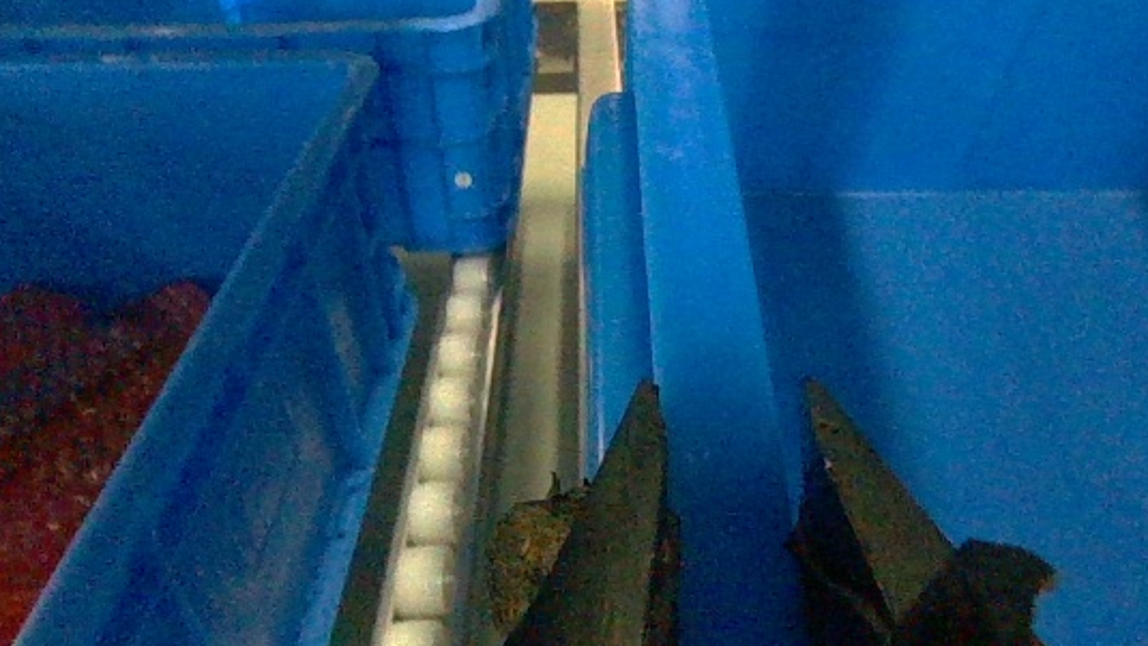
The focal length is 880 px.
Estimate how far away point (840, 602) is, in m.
0.075
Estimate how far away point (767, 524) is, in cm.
8.9
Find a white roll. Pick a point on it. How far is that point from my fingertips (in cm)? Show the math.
Where the fingertips would meet: pixel (738, 416), depth ≈ 10.0 cm
White roll: pixel (423, 571), depth ≈ 38.5 cm
Ahead = object depth - fingertip depth = 38.5 - 10.0 = 28.5 cm
Right of the fingertips ≈ -11.4 cm
Down from the fingertips ≈ 13.4 cm
Total distance = √(ahead² + right² + down²) = √(28.5² + (-11.4)² + 13.4²) = 33.5 cm
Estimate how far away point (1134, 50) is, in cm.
30.8
